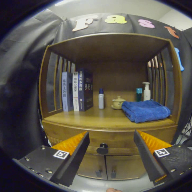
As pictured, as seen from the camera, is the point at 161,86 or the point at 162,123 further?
the point at 161,86

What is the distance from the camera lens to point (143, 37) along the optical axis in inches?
9.07

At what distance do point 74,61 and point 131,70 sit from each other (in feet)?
1.352

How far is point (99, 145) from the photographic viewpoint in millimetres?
253

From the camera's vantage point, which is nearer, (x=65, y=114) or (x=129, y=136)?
(x=129, y=136)

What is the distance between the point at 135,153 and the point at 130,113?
0.181 m

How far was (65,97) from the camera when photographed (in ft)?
1.526

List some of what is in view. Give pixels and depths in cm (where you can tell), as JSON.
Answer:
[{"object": "wooden cabinet", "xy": [110, 106]}, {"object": "folded blue towel", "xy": [146, 110], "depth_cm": 26.4}, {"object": "pale ceiling", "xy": [126, 6]}]

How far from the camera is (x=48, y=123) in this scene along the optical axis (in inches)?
11.73

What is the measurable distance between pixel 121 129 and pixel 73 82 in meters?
0.377

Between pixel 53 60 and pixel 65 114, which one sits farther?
pixel 53 60

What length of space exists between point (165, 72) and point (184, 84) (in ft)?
1.725

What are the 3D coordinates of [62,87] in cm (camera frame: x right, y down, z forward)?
(-19.3, -5.3, 46.6)

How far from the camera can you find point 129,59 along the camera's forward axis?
0.509 metres

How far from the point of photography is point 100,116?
14.83 inches

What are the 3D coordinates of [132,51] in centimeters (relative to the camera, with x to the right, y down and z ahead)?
(18.0, -27.8, 37.4)

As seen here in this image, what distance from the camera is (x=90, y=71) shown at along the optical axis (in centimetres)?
61.5

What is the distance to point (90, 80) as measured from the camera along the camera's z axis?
0.571 meters
